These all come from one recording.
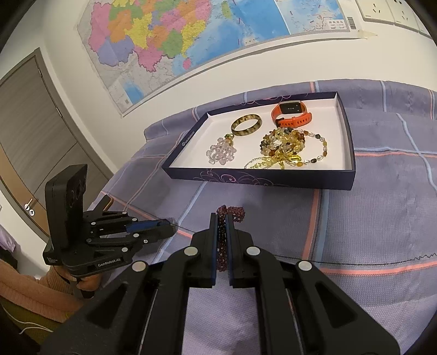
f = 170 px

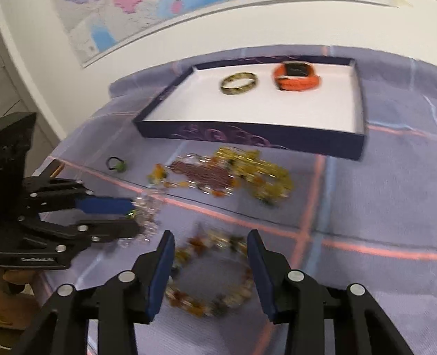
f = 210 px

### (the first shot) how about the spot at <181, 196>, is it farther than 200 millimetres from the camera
yes

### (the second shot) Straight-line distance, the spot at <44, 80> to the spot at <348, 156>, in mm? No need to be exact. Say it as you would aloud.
one thousand four hundred eight millimetres

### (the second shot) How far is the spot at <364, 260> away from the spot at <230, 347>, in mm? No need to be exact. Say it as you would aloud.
ninety-nine millimetres

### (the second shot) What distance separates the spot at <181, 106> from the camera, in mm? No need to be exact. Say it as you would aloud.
three hundred twenty-nine millimetres

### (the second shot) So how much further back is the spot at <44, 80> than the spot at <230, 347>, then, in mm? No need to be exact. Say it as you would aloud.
seven hundred thirty-four millimetres

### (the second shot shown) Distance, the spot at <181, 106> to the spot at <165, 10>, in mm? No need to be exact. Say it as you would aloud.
two hundred seventy-nine millimetres

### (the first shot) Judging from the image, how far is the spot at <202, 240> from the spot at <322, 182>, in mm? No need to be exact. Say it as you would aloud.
one hundred thirty-four millimetres

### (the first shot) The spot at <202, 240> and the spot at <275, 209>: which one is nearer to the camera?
the spot at <202, 240>

